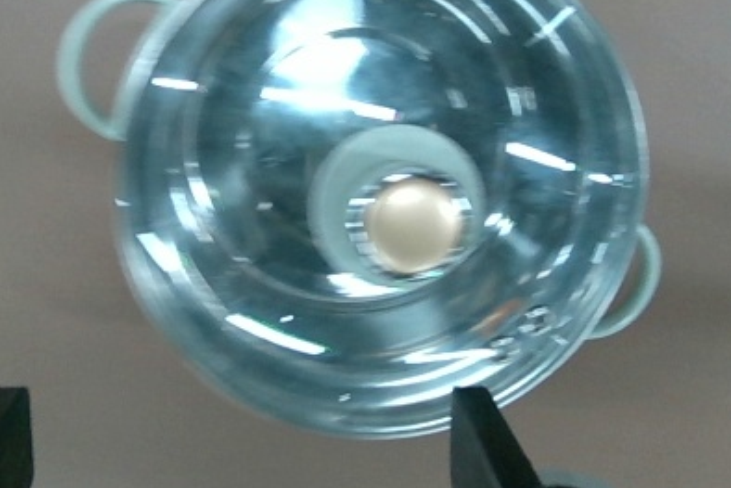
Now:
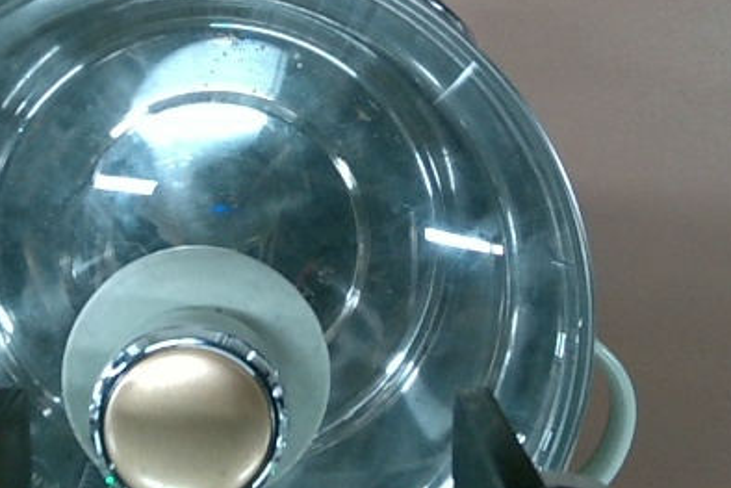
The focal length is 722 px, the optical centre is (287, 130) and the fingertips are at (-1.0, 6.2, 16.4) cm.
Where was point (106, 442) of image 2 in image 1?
[364, 233]
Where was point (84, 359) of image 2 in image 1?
[338, 191]
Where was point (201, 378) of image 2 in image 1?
[427, 196]
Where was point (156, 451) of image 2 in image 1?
[401, 240]
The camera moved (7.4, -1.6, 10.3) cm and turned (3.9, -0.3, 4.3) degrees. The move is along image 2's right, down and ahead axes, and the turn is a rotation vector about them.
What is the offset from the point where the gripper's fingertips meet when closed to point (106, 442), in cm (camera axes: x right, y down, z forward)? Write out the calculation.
Same point in image 1: (364, 233)
Lens distortion: small
Without the rotation = (364, 233) rotated by (-3.9, 0.3, -4.3) degrees = (378, 277)
Disparity in x = 378 − 106 = 272 px
Pixels from centre = 378 − 287 = 91 px
Depth = (focal length × move right − pixels from centre × move ahead) ÷ disparity = (722 × 7.4 − 91 × 10.3) ÷ 272 = (5342.8 − 937.3) ÷ 272 = 4405.5 ÷ 272 = 16.2 cm
Right of the camera = (x − centre x) × depth ÷ focal length = (106 − 287) × 16.2 ÷ 722 = -4.1 cm
Down from the camera = (y − centre y) × depth ÷ focal length = (442 − 130) × 16.2 ÷ 722 = 7.0 cm
From the fingertips = (right, down, depth) − fingertips = (-4.1, 7.0, 16.2) − (-1.0, 6.2, 16.4) = (-3.1, 0.8, -0.2) cm
Is that point where the fingertips would close? maybe
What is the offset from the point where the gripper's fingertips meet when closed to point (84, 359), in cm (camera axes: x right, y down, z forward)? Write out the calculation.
Same point in image 1: (338, 191)
Lens distortion: small
Without the rotation = (338, 191) rotated by (-3.9, 0.3, -4.3) degrees = (349, 237)
Disparity in x = 349 − 84 = 265 px
Pixels from centre = 349 − 287 = 62 px
Depth = (focal length × move right − pixels from centre × move ahead) ÷ disparity = (722 × 7.4 − 62 × 10.3) ÷ 265 = (5342.8 − 638.6) ÷ 265 = 4704.2 ÷ 265 = 17.8 cm
Right of the camera = (x − centre x) × depth ÷ focal length = (84 − 287) × 17.8 ÷ 722 = -5.0 cm
Down from the camera = (y − centre y) × depth ÷ focal length = (359 − 130) × 17.8 ÷ 722 = 5.6 cm
From the fingertips = (right, down, depth) − fingertips = (-5.0, 5.6, 17.8) − (-1.0, 6.2, 16.4) = (-4.0, -0.6, 1.4) cm
Is that point where the fingertips would close? maybe
